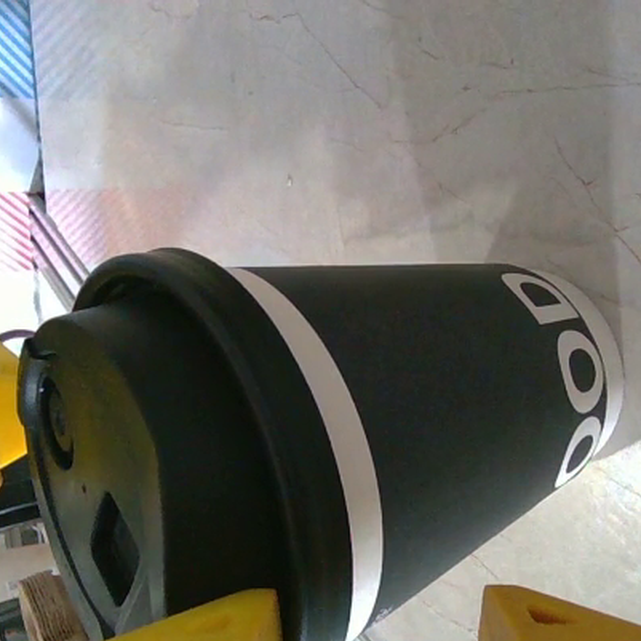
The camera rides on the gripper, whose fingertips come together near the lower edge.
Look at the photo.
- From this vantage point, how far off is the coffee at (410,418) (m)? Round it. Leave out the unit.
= 0.10
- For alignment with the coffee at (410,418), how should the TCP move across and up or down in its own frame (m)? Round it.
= right 0.01; up 0.02
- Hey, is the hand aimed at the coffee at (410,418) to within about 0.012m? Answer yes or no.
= no
